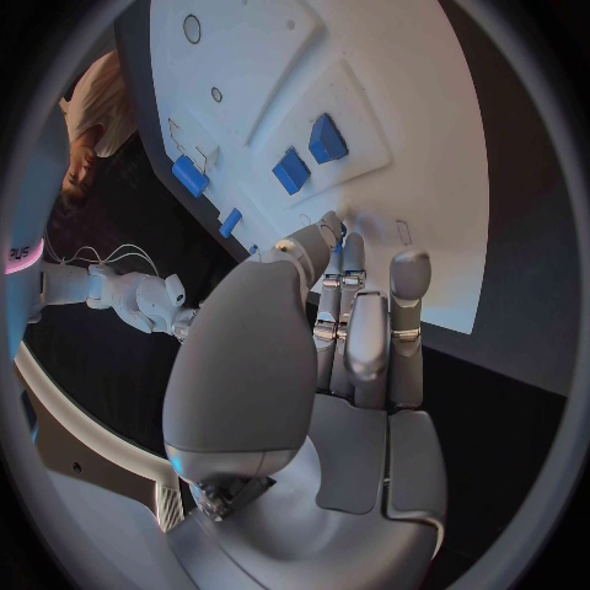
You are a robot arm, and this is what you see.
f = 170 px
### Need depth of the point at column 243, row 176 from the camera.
0.174 m

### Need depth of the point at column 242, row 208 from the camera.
0.221 m

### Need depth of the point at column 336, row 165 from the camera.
0.095 m

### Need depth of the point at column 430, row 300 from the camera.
0.139 m

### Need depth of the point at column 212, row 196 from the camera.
0.275 m

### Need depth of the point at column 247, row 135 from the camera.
0.112 m

